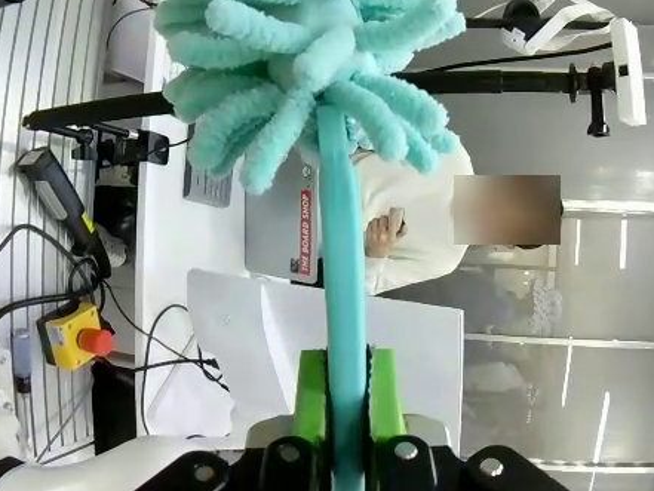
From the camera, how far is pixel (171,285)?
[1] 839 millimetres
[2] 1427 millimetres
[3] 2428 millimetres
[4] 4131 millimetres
[1] 839 millimetres

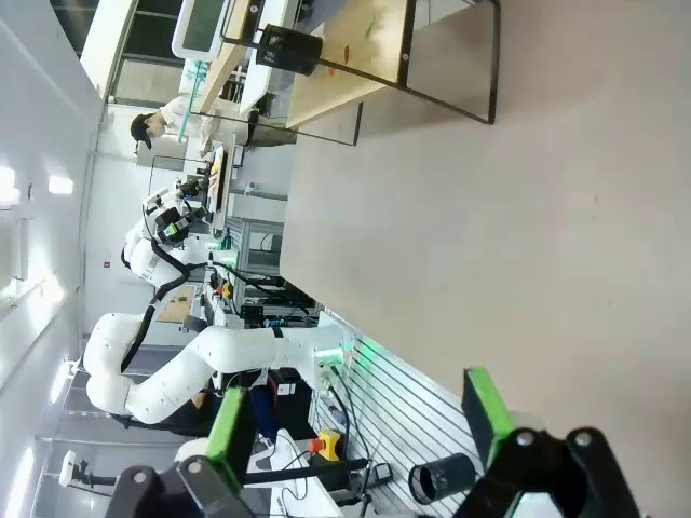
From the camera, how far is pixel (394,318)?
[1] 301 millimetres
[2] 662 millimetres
[2] 662 millimetres

